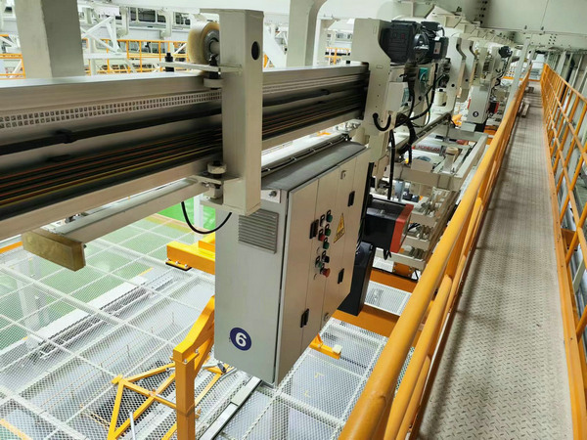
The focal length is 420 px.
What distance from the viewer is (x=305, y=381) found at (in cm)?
704

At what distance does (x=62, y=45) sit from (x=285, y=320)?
1688 mm

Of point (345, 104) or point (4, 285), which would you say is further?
point (4, 285)

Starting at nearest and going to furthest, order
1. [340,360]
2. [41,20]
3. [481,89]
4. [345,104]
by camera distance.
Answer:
[41,20], [345,104], [340,360], [481,89]

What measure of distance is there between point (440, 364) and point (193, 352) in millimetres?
1960

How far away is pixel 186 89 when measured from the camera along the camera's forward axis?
1.51m

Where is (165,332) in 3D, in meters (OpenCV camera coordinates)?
(-2.43, 2.15, 8.04)

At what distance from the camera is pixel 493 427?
6.56 ft

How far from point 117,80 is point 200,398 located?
20.4 ft

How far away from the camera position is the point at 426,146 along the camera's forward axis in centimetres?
727

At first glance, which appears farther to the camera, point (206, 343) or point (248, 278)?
point (206, 343)

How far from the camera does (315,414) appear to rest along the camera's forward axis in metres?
6.40

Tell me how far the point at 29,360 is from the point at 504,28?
9398mm

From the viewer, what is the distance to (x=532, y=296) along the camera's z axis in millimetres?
3088

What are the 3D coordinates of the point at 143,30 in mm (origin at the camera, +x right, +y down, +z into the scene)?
(-4215, -5314, 11859)

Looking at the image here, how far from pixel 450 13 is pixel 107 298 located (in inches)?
313

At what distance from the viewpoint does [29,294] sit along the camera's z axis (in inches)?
323

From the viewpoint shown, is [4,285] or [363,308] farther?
[4,285]

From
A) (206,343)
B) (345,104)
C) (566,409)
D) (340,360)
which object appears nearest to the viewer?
(566,409)

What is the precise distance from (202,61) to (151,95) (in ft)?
1.11

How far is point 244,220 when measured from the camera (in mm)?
2322

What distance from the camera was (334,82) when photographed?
262 centimetres

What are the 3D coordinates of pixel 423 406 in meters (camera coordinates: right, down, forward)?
(0.65, 0.94, 2.13)
